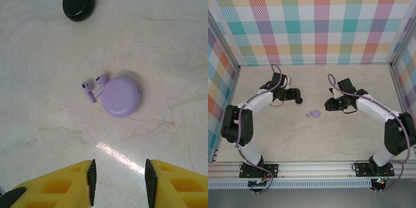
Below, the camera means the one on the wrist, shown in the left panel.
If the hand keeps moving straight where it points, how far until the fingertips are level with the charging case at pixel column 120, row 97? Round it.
11cm
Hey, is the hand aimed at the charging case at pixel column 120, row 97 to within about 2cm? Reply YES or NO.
YES
